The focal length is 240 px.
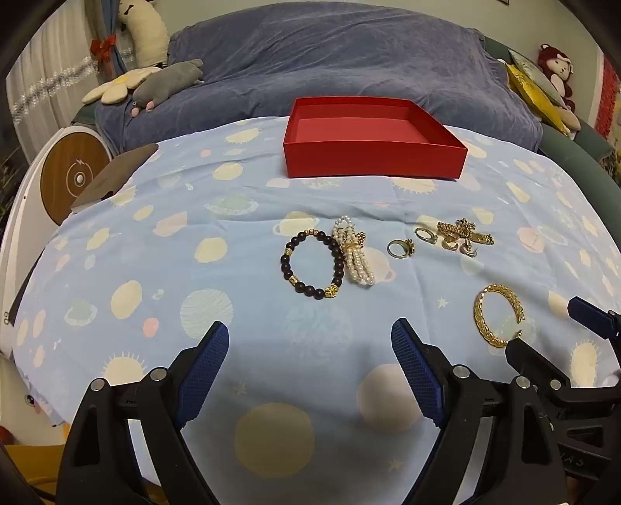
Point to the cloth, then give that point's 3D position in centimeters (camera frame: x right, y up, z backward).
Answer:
(194,272), at (-11.0, -1.1, -20.7)

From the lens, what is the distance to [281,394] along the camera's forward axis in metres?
0.14

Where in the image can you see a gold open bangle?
(498,316)

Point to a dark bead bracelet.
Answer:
(313,264)

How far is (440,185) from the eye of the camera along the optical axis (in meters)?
0.28

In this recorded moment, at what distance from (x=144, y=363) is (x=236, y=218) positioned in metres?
0.17

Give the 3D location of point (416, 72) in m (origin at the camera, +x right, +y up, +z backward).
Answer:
(0.519, 0.937, -0.832)

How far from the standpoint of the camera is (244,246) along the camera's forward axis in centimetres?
22.3

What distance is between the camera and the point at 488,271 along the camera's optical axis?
0.19 m

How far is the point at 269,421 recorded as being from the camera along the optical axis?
129mm

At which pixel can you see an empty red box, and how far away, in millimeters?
[375,155], 266 millimeters

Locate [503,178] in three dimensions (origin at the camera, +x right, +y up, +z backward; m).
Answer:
(0.323, 0.139, -0.291)

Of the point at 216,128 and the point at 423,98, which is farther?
the point at 423,98

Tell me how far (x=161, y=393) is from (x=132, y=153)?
0.59 metres

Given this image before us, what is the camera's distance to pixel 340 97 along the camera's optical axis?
1.301 ft

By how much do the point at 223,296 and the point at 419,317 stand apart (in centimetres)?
15.9

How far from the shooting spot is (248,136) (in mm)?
392

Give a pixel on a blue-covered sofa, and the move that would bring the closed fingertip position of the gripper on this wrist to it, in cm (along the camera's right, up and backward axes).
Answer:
(330, 58), offset (9.3, 104.2, -75.3)

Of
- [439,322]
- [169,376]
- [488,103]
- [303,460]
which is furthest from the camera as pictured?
[488,103]

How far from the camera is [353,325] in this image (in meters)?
0.17

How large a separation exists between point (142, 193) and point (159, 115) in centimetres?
81.4

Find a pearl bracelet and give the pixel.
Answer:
[355, 253]

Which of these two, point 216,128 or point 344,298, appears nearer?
point 344,298
